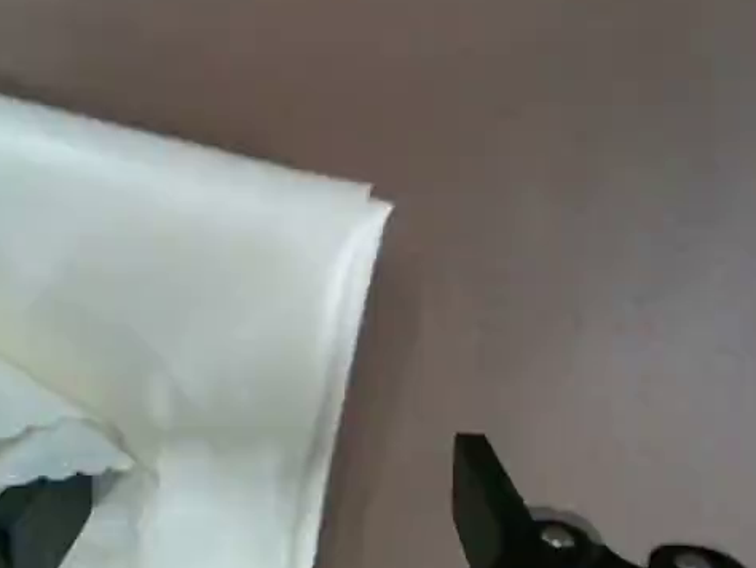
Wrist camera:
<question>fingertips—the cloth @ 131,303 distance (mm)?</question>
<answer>around 50 mm</answer>
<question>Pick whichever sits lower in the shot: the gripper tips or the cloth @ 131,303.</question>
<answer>the gripper tips</answer>
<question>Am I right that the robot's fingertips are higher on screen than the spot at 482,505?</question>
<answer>yes</answer>
